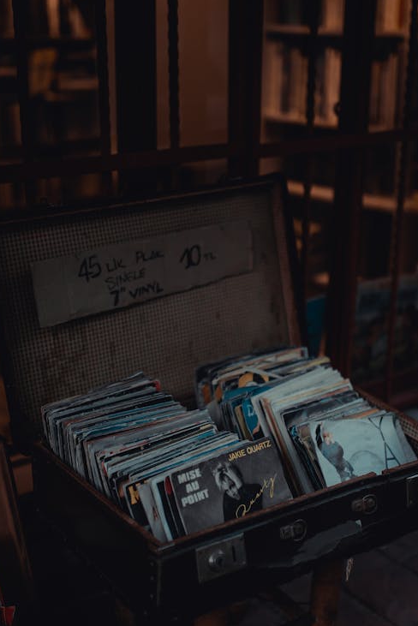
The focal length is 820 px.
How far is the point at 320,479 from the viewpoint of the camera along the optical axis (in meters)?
1.86

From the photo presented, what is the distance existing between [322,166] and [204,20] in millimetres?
1161

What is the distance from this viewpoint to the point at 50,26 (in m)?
5.06

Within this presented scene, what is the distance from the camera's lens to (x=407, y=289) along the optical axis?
3222 millimetres

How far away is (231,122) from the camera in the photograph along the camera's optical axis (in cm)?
248

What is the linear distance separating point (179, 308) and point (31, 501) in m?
0.68

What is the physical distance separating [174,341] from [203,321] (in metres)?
0.10

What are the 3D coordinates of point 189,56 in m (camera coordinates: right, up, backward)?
(-0.08, 1.03, -3.35)

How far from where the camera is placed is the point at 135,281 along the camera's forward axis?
2115 mm

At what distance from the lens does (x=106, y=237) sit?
2.07m

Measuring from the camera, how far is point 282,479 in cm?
178

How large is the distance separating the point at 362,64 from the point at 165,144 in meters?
1.49

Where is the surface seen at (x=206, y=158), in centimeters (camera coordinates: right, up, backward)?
(-1, 43, -235)

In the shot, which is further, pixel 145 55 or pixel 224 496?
pixel 145 55

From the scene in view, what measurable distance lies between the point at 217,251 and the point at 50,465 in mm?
732

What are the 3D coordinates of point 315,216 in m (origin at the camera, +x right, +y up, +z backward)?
(0.54, 0.49, -4.19)

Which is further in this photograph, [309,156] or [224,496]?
[309,156]

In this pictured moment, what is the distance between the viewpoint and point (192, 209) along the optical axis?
220cm

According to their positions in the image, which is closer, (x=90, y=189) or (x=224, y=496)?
(x=224, y=496)

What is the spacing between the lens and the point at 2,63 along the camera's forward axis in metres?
5.02

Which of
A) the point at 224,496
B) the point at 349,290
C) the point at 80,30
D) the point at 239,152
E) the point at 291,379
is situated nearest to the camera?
the point at 224,496

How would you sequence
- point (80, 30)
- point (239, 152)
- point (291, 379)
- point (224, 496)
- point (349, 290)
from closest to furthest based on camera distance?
point (224, 496) → point (291, 379) → point (239, 152) → point (349, 290) → point (80, 30)

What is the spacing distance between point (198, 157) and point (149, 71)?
28 centimetres
